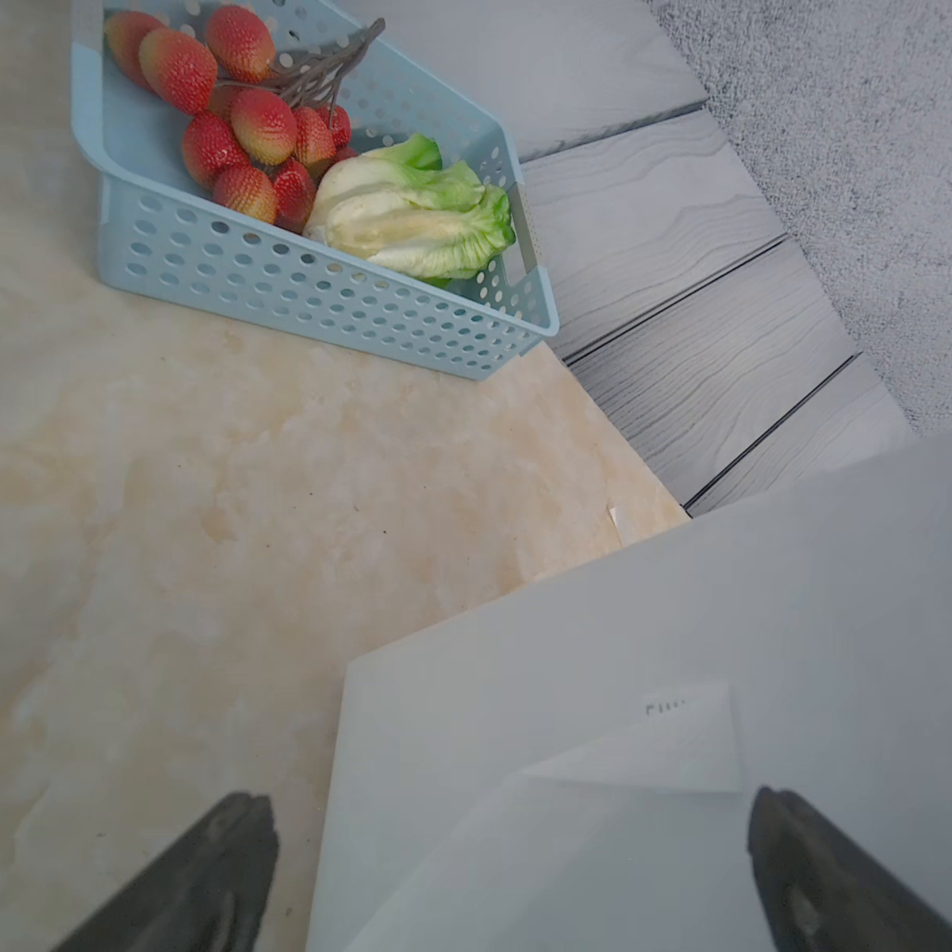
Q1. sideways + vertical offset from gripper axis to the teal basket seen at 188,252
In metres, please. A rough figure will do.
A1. 0.15 to the left, 0.07 up

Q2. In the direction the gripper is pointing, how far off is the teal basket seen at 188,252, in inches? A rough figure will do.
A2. 9

